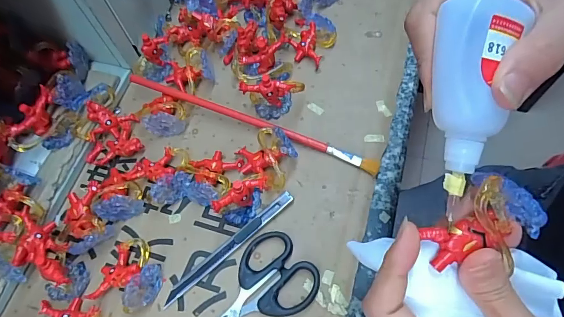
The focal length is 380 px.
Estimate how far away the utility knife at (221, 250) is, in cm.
31.7
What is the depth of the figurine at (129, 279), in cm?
30.4
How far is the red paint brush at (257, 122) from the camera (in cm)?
36.4
